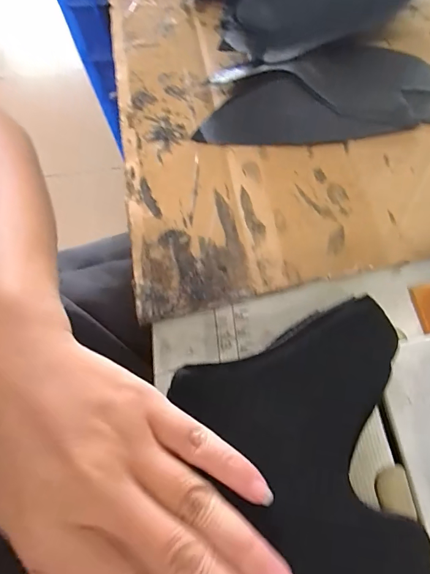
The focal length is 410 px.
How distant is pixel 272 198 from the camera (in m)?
0.26

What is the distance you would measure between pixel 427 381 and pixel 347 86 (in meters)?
0.21

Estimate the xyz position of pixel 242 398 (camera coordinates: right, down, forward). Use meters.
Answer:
(0.014, 0.054, 0.194)

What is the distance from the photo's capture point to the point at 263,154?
0.924 feet

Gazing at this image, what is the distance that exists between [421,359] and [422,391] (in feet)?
0.06

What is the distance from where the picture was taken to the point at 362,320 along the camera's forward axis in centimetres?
20.2

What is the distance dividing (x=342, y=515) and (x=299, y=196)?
0.599ft

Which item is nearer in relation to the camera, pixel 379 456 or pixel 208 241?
pixel 379 456

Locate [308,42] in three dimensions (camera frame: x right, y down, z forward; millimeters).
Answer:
(69, -177, 300)

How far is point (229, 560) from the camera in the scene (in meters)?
0.14

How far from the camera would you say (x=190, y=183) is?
0.27 meters

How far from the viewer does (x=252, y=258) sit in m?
0.24

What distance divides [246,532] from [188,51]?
1.120 ft

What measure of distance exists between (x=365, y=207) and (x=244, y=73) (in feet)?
0.45

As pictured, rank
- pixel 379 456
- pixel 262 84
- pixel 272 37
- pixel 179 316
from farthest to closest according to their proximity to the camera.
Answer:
pixel 272 37 → pixel 262 84 → pixel 179 316 → pixel 379 456

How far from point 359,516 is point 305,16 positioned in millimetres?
351

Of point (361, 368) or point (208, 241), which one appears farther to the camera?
point (208, 241)

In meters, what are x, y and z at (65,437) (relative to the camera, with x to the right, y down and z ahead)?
(-0.053, 0.054, 0.149)

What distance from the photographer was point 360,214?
0.25 metres

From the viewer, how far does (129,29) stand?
358 mm

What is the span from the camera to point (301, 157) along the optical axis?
27.6 centimetres

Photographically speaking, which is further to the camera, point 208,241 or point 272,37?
point 272,37

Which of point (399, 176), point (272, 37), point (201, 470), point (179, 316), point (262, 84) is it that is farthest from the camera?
point (272, 37)
